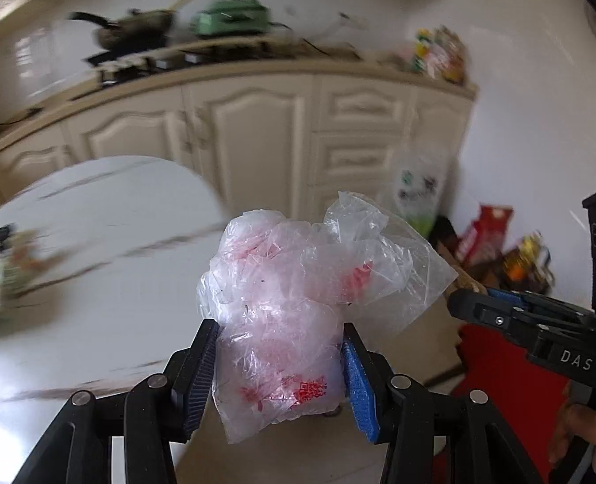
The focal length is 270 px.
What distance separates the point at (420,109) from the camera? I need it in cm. 99.9 cm.
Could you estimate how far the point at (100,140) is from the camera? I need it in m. 0.721 m.
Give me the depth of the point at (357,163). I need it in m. 1.111 m.
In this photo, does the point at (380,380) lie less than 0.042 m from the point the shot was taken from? No.
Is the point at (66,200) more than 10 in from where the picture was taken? Yes.
